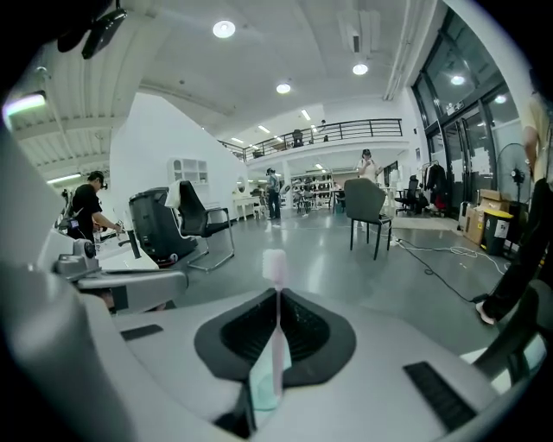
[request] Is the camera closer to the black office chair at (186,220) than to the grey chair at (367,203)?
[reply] No
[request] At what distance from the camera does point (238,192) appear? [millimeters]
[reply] 4299 mm
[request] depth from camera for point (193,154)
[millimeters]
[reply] 2754 mm
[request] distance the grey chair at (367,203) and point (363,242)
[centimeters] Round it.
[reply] 80 cm
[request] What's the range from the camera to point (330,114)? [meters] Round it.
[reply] 4.57 m
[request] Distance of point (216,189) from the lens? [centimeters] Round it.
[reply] 349 cm
